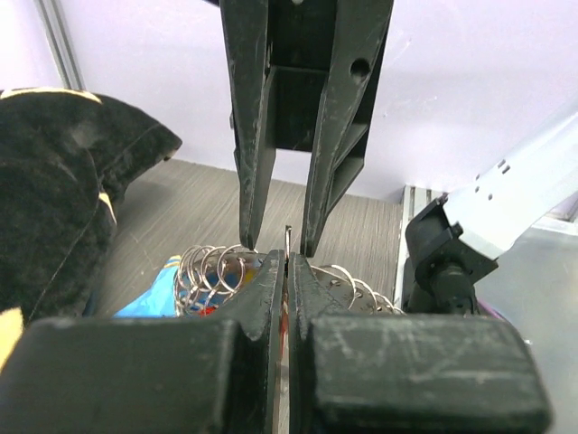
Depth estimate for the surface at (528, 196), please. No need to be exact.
0.29 metres
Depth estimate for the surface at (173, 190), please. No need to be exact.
0.65 metres
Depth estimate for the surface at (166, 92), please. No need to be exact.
0.73 metres
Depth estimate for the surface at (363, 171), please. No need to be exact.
0.70 metres
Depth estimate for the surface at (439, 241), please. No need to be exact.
0.34 metres
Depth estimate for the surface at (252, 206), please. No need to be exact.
0.15 metres
